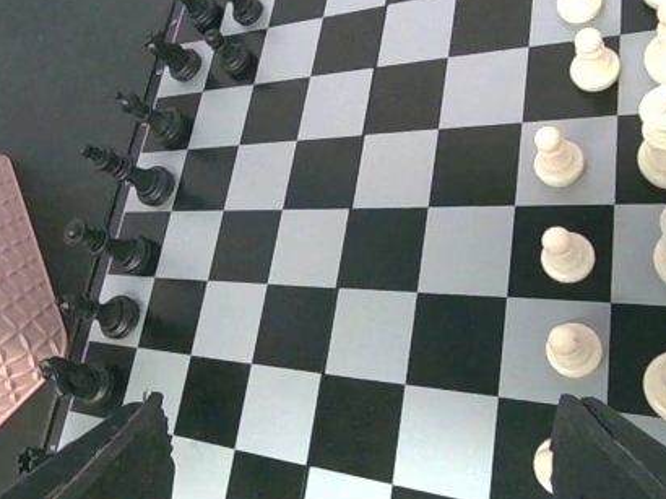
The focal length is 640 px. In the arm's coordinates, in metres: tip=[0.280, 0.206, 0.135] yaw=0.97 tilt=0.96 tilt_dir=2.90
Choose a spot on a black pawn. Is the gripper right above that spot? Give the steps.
Black pawn: at (246, 7)
Where the gripper would land: (530, 466)
Gap right in the picture ≈ -0.111 m
Gap up in the picture ≈ 0.209 m
Picture right, in the arm's axes = (cos(yaw), sin(yaw)) = (cos(0.97), sin(0.97)) = (0.565, 0.825)
Picture up, in the arm's axes = (-sin(yaw), cos(yaw)) = (-0.825, 0.565)
Move = gap right × picture right + gap up × picture up = -0.111 × (0.565, 0.825) + 0.209 × (-0.825, 0.565) = (-0.235, 0.027) m
Target = tip + move = (0.280, 0.206) + (-0.235, 0.027) = (0.045, 0.233) m
Distance to move = √((-0.235)² + 0.027²) = 0.237 m
Lined up (within 0.02 m)? 0.237 ≥ 0.02, so no
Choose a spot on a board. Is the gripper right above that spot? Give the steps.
Board: at (351, 301)
Where the gripper would land: (530, 466)
Gap right in the picture ≈ -0.058 m
Gap up in the picture ≈ 0.058 m
Picture right, in the arm's axes = (cos(yaw), sin(yaw)) = (cos(0.97), sin(0.97)) = (0.565, 0.825)
Picture up, in the arm's axes = (-sin(yaw), cos(yaw)) = (-0.825, 0.565)
Move = gap right × picture right + gap up × picture up = -0.058 × (0.565, 0.825) + 0.058 × (-0.825, 0.565) = (-0.081, -0.015) m
Target = tip + move = (0.280, 0.206) + (-0.081, -0.015) = (0.199, 0.191) m
Distance to move = √((-0.081)² + (-0.015)²) = 0.082 m
Lined up (within 0.02 m)? 0.082 ≥ 0.02, so no
